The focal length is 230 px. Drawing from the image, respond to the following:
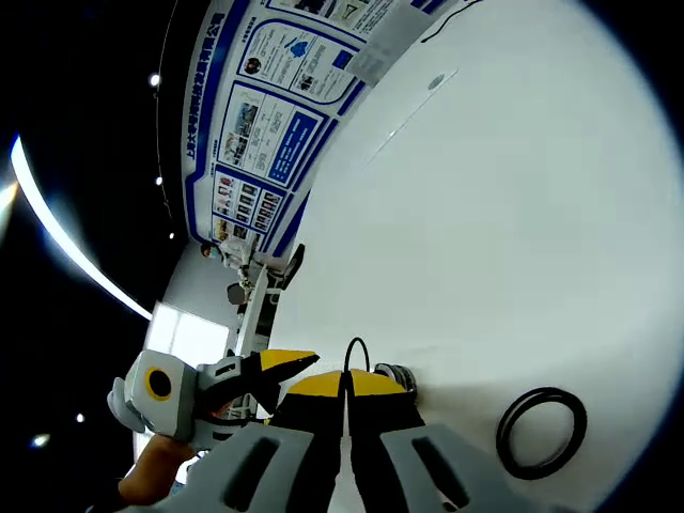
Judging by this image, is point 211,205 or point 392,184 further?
point 211,205

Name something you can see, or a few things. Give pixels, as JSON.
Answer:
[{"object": "loose ring", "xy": [542, 431]}]

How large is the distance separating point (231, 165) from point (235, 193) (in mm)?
522

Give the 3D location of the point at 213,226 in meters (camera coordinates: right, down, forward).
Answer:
(-2.365, -0.683, 3.484)

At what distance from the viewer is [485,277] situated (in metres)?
0.12

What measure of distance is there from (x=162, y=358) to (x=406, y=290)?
229 mm

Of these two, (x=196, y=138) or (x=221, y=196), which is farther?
(x=221, y=196)

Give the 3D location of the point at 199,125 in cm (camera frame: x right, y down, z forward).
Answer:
(-170.8, -161.4, 184.0)

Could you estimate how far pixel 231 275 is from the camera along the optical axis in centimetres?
403.8

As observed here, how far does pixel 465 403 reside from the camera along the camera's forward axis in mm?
97

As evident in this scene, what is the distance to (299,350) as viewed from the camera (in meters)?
0.37

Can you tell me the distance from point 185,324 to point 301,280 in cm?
410.9

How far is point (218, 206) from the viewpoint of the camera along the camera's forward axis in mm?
3071

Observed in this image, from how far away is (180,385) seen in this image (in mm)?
133

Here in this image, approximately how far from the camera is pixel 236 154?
2264 millimetres

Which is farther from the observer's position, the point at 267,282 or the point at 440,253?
the point at 267,282

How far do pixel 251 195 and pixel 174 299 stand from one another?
2.58 m

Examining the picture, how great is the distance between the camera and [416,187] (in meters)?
0.23
